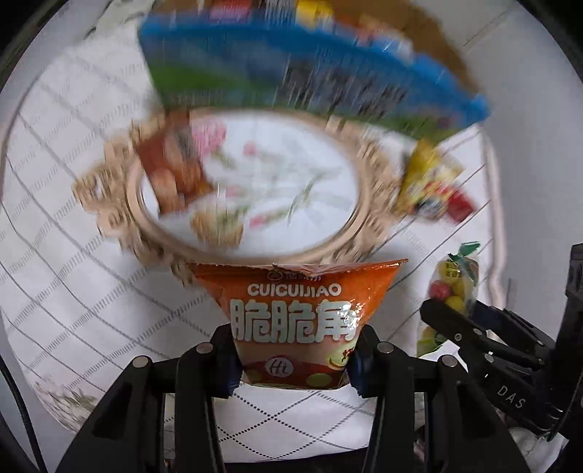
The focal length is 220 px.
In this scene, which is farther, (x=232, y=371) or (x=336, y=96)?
(x=336, y=96)

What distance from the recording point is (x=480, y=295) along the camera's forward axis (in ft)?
0.909

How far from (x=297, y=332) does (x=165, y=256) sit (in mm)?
180

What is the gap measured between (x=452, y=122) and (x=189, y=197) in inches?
11.22

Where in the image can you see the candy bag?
(453, 287)

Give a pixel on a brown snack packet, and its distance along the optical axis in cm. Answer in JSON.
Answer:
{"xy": [171, 175], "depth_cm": 18.4}

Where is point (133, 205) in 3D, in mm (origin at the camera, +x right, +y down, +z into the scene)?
(-159, -40, 179)

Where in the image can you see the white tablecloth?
(73,291)

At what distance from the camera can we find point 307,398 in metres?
0.215

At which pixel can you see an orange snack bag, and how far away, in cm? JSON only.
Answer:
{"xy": [297, 313], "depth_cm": 7.3}

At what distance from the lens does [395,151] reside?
23.4cm

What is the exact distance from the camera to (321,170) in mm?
215

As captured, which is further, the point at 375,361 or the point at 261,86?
the point at 261,86

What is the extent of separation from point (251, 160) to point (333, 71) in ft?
0.365

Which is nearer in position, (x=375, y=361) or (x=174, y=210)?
(x=375, y=361)

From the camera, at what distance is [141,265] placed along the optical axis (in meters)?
0.191

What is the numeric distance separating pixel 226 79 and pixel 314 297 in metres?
0.170

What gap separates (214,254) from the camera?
0.678 ft

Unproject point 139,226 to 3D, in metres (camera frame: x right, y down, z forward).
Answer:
(-0.153, -0.020, 0.185)

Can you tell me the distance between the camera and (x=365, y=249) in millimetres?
239

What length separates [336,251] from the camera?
22.9cm
